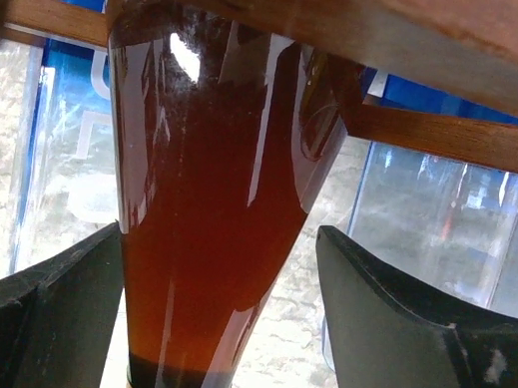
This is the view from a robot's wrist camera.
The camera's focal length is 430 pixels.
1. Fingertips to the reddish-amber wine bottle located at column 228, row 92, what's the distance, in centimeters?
7.8 cm.
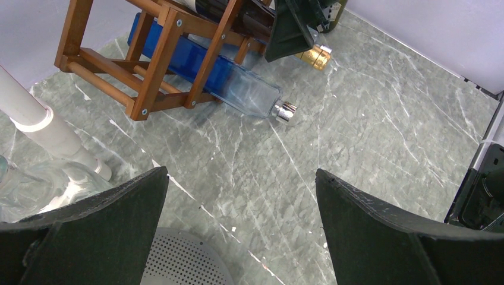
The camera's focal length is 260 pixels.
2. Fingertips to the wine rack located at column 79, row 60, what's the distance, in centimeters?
28.7 cm.
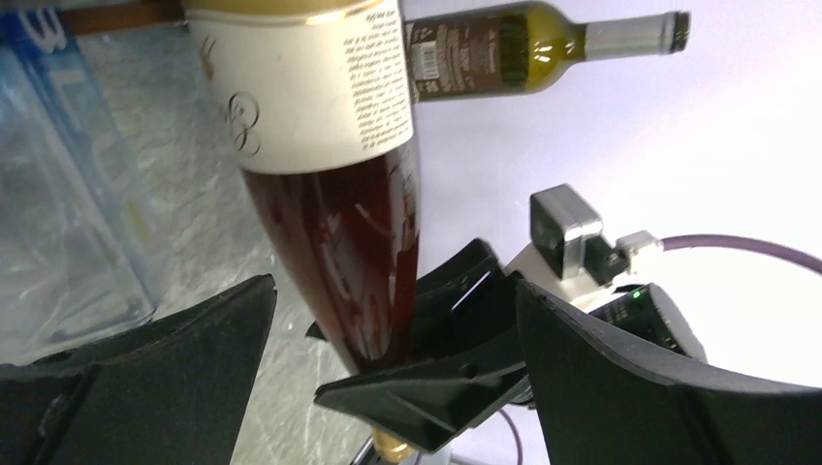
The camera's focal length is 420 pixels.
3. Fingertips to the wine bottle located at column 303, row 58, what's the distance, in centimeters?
7.9 cm.
